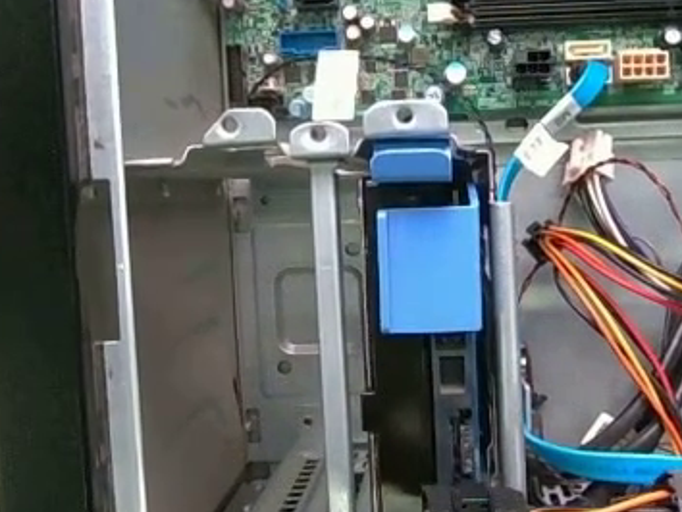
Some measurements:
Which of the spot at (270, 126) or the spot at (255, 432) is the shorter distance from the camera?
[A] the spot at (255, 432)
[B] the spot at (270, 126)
[B]
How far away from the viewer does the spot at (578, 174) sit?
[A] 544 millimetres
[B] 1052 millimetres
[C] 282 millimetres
[C]
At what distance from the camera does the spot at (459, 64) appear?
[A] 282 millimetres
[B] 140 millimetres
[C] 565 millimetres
[A]
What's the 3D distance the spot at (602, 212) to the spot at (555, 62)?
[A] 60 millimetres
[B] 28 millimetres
[A]
